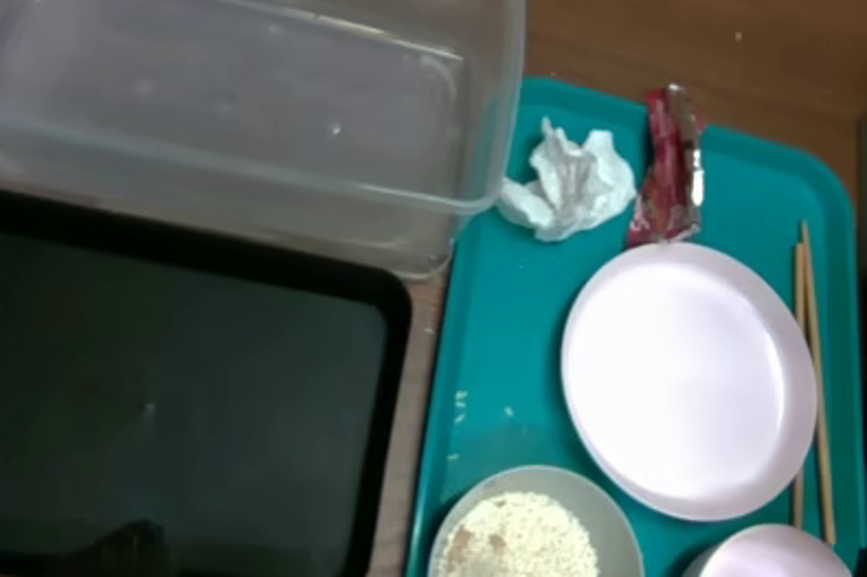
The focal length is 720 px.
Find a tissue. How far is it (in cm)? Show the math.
Location: (576, 196)
Opposite edges: (529, 158), (618, 213)
Size in pixels = sqrt((618 - 529)**2 + (213 - 158)**2) = 105 px
True size ~ 7.3 cm
Depth = focal length * true size / size in pixels = 720 * 7.3 / 105 = 50.1 cm
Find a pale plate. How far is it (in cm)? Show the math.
Location: (683, 354)
Opposite edges: (689, 244), (689, 518)
Size in pixels = 518 - 244 = 274 px
True size ~ 18.7 cm
Depth = focal length * true size / size in pixels = 720 * 18.7 / 274 = 49.1 cm
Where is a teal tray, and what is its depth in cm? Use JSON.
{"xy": [499, 417], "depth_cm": 44.6}
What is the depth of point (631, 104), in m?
0.53
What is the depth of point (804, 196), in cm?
56.6
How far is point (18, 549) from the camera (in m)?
0.36
